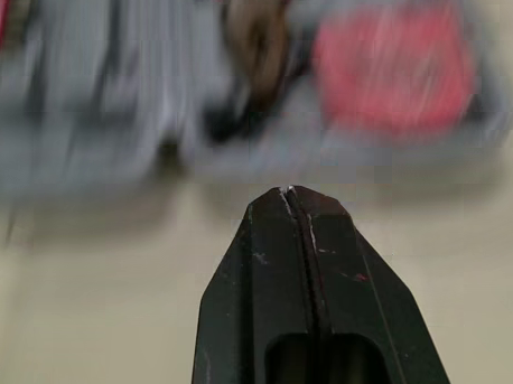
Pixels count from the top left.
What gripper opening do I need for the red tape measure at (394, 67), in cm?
6.2 cm
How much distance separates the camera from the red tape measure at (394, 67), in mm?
164 mm
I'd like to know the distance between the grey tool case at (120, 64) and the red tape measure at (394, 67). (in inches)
4.2 in
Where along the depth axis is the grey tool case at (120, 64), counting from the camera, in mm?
175 mm
